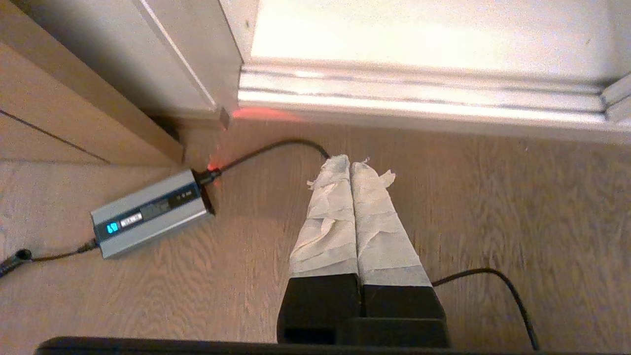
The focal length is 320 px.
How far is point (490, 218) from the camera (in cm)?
67.0
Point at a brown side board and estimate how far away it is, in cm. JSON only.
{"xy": [74, 114], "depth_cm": 46.0}
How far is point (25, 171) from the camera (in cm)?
71.8
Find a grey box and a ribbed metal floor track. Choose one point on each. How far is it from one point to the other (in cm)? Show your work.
Grey box: at (148, 212), depth ≈ 63.5 cm
Ribbed metal floor track: at (418, 94), depth ≈ 66.7 cm
Gap in the image plane ≈ 59.9 cm
Depth gap = 66.7 - 63.5 = 3.2 cm
Total distance = √(gap in the image plane² + depth gap²) = √(59.9² + 3.2²) = 60.0 cm
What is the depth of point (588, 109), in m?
0.65
